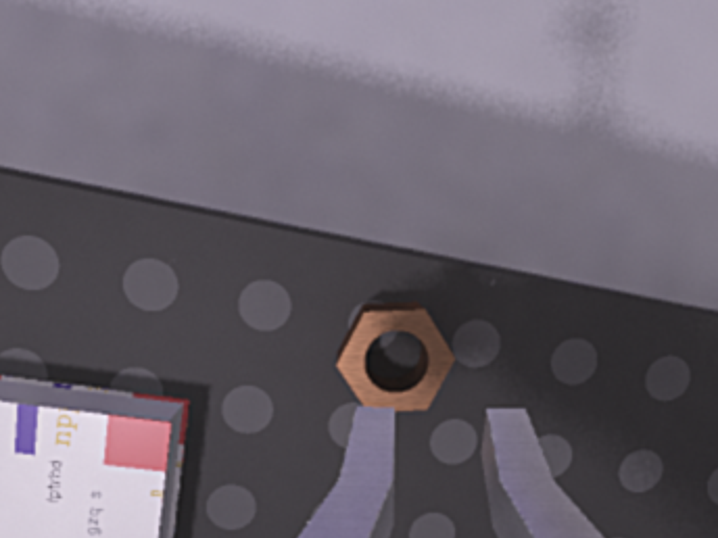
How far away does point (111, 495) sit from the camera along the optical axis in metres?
0.20

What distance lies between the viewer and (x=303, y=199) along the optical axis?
2.906 ft

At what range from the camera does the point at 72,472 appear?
201 millimetres

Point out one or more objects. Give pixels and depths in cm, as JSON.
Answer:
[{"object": "nut", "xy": [408, 384], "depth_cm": 21.4}]

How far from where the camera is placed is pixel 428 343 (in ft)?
0.68

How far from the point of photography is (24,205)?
0.22 meters

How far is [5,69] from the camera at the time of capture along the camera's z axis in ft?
2.82

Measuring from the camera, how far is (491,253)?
2.958 feet

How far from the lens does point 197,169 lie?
0.88 metres
